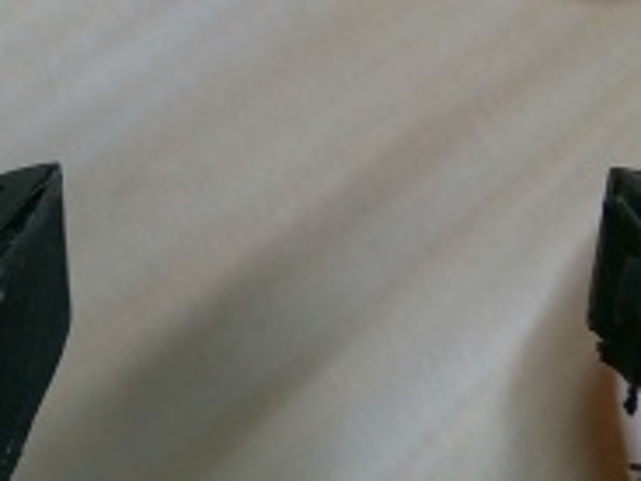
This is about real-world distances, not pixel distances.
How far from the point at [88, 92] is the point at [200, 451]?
7.3 centimetres.
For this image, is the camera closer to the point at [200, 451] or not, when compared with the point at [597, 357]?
Yes.
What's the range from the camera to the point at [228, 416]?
14.2 centimetres.
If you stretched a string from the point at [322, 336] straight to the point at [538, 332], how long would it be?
4.6 centimetres.
